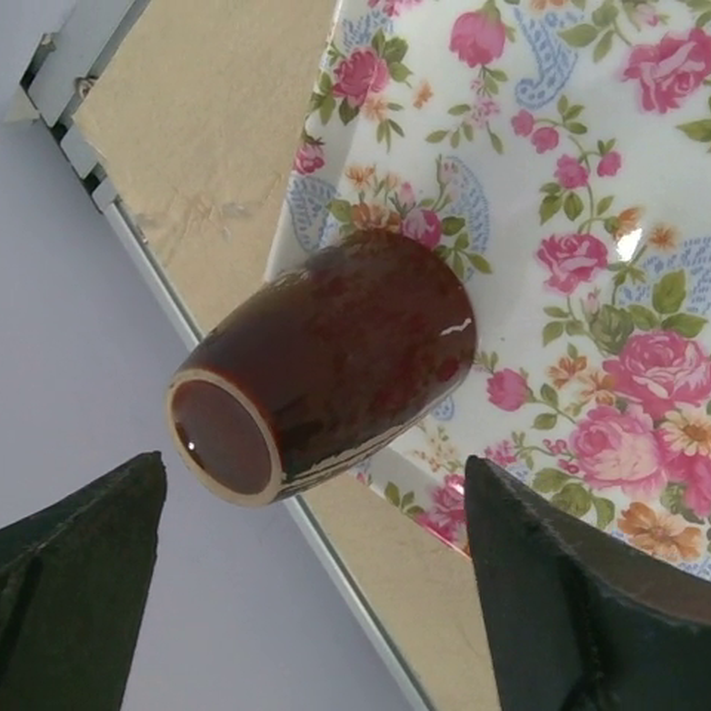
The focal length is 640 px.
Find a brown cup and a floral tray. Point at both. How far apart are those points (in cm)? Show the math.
Brown cup: at (336, 356), depth ~ 17.0 cm
Floral tray: at (673, 169), depth ~ 16.0 cm
Difference across the image ~ 9.7 cm
Depth difference = 17.0 - 16.0 = 1.0 cm
Total distance = sqrt(difference across the image**2 + depth difference**2) = sqrt(9.7**2 + 1.0**2) = 9.8 cm
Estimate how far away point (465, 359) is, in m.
0.21
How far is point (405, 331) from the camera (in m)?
0.18
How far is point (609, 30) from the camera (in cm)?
15.5
